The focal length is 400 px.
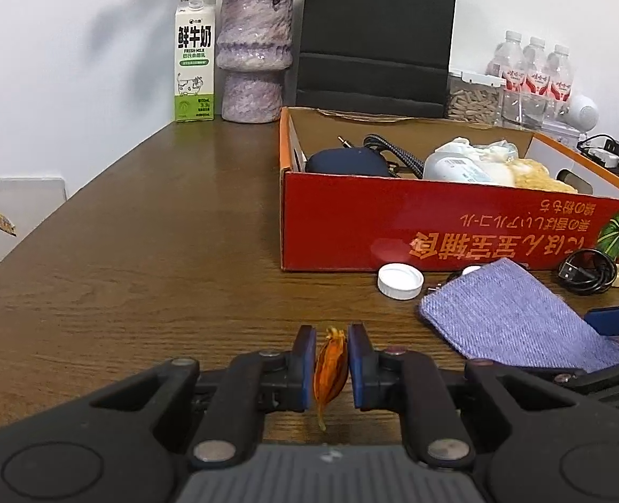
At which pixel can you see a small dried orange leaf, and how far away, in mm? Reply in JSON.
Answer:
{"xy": [331, 373], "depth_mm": 134}

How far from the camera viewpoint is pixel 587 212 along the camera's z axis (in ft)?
0.842

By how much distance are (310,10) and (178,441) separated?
0.663m

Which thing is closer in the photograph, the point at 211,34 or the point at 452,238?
the point at 452,238

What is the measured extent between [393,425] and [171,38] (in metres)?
0.795

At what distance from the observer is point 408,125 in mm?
447

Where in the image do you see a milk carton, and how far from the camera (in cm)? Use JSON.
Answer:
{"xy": [195, 61], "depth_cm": 62.7}

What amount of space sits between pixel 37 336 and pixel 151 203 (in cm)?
19.5

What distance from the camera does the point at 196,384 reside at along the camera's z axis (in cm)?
9.0

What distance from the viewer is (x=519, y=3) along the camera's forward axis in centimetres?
61.8

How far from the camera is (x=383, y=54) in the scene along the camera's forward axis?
0.602 metres

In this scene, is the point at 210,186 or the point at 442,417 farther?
the point at 210,186

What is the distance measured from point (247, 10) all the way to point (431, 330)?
0.576 m

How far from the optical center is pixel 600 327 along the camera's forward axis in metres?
0.211

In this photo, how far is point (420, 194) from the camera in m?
0.242

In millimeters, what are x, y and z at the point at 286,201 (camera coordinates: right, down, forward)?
(-14, -31, 243)

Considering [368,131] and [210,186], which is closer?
[210,186]

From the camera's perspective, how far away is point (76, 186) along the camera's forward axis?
85.8 centimetres

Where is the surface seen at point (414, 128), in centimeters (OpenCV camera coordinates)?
(12.4, -14.6, 44.8)
